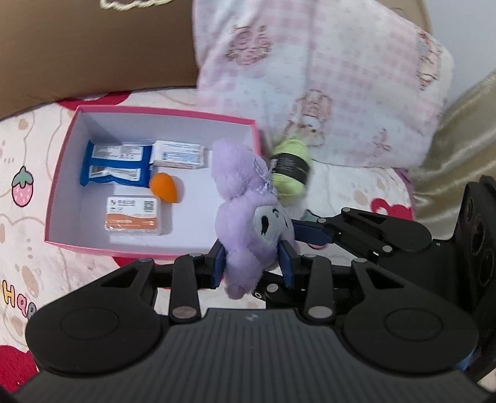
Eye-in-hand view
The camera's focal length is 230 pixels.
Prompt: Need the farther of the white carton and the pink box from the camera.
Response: The farther one is the white carton.

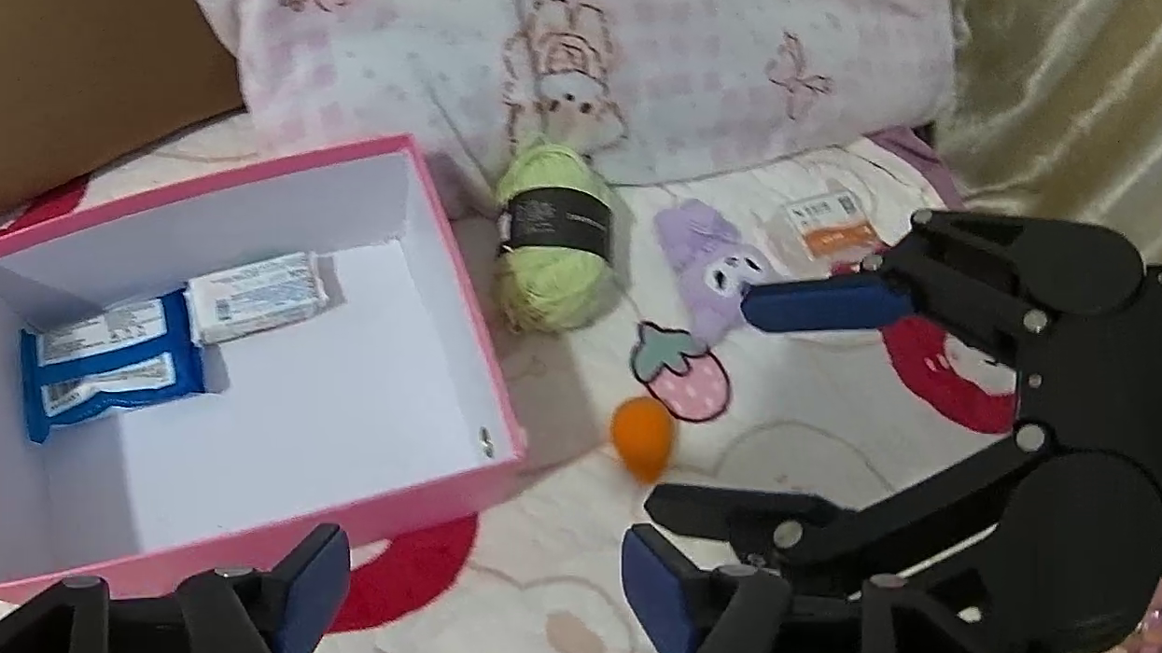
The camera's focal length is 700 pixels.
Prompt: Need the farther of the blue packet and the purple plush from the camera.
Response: The farther one is the purple plush.

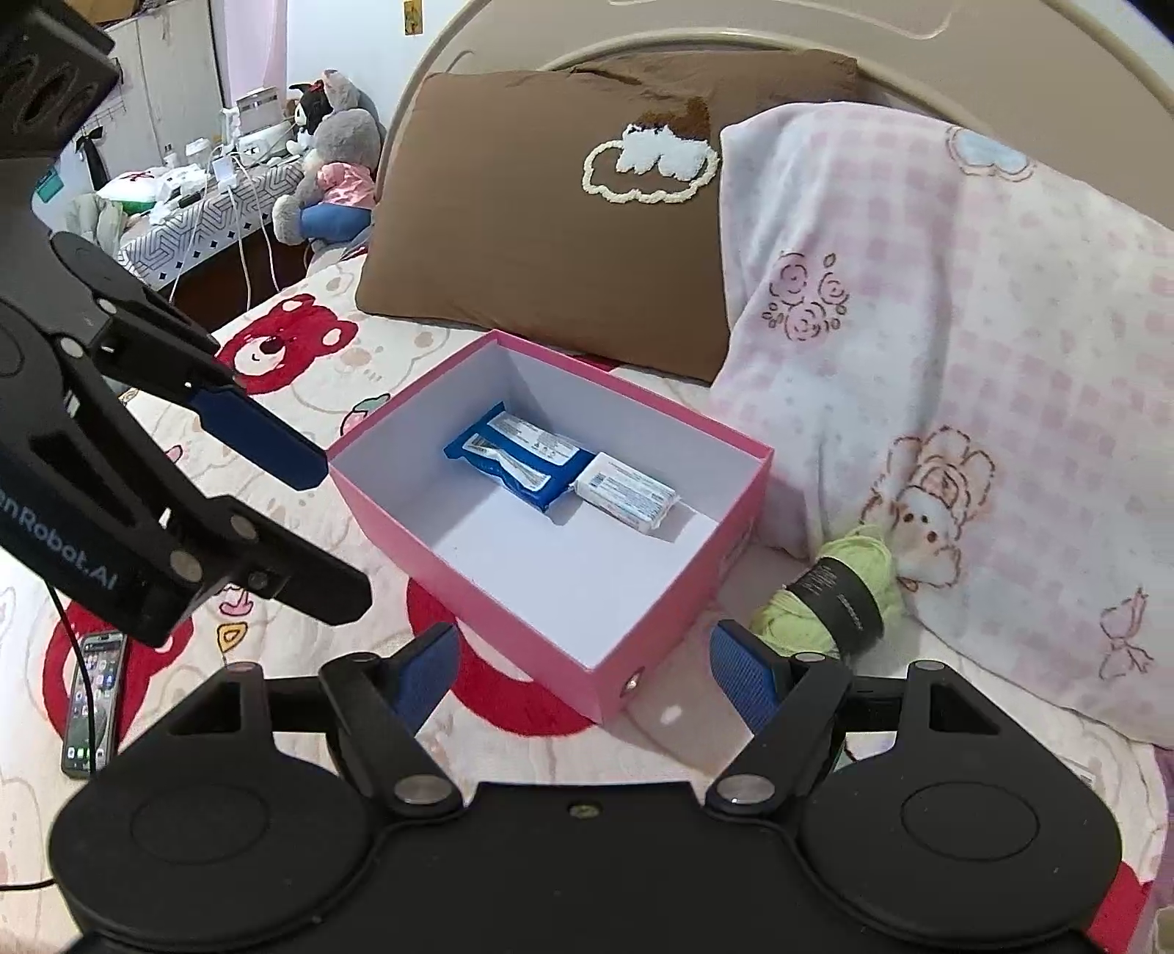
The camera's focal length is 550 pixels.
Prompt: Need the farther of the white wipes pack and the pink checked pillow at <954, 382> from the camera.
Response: The farther one is the white wipes pack.

